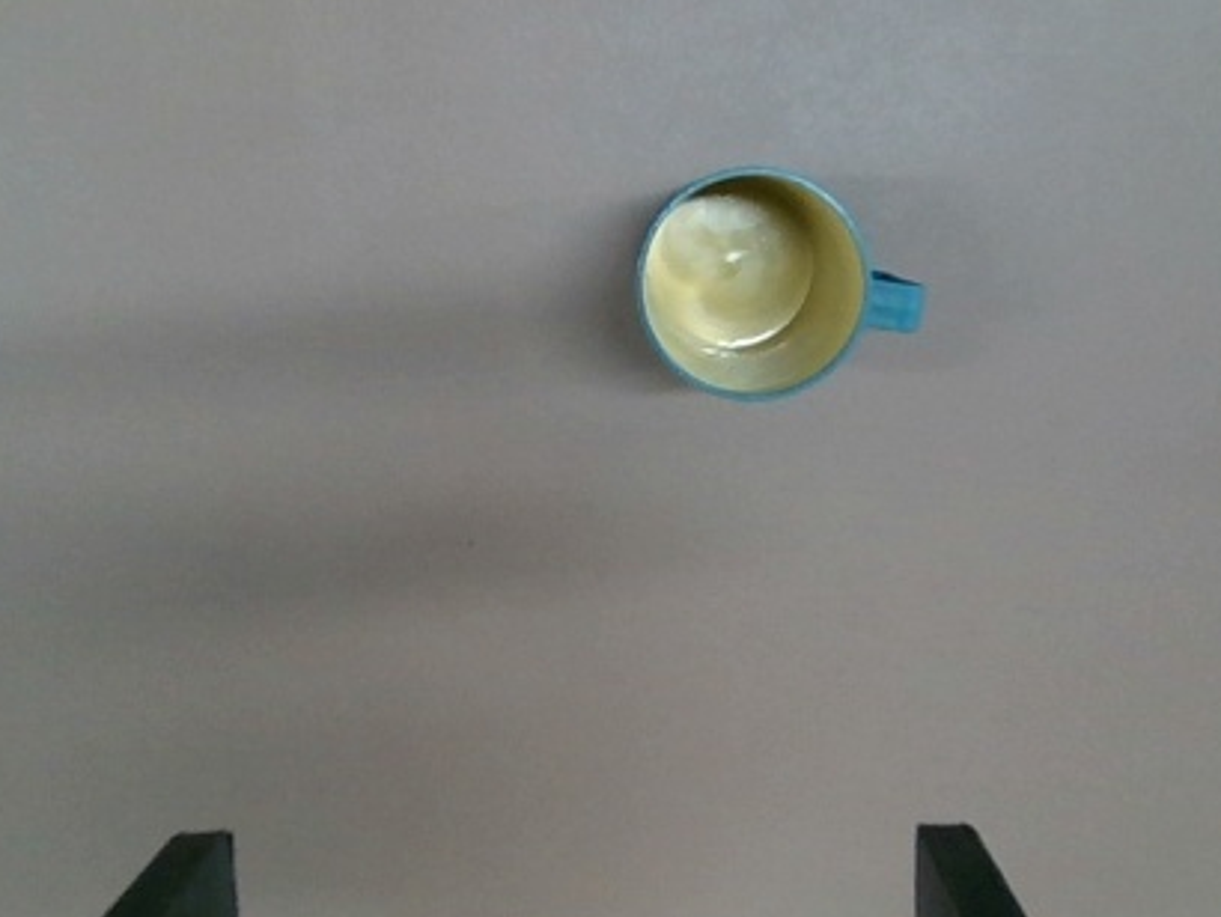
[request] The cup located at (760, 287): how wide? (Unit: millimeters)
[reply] 97 mm.
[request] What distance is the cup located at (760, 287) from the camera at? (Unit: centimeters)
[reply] 49.4 cm.
